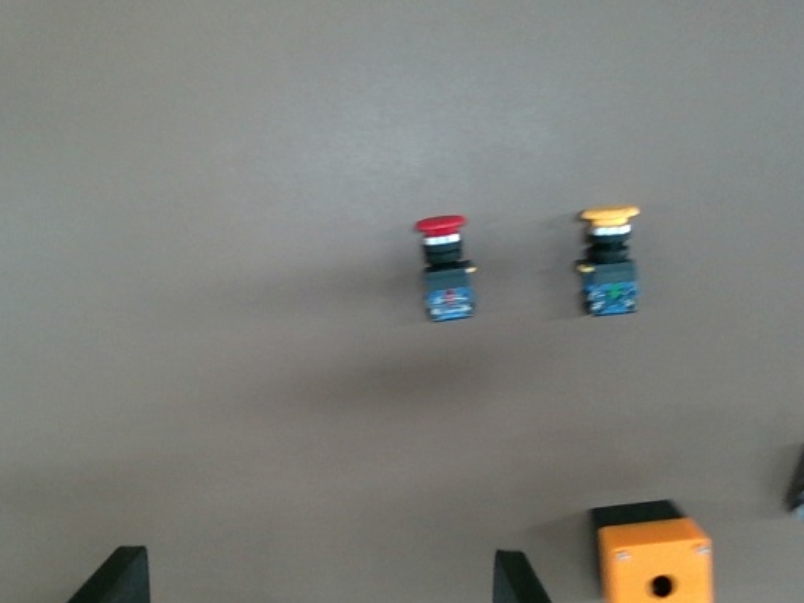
> In the approach direction, what's the distance between the fingertips and the red-capped button seen at [438, 227] in inches? Just the number.
11.3
> What left-right shift would put the TCP in line with the red-capped button seen at [438, 227] in inches?
right 2.7
